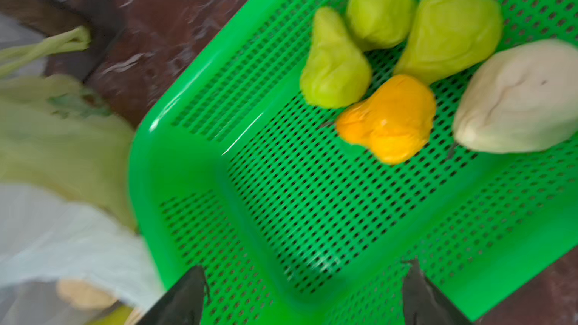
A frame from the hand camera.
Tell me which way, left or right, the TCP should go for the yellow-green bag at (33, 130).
The answer is left.
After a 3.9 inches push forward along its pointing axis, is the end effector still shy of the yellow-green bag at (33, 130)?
yes
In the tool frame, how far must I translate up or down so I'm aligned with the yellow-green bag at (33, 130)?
It's 0.9 inches down in the gripper's frame.
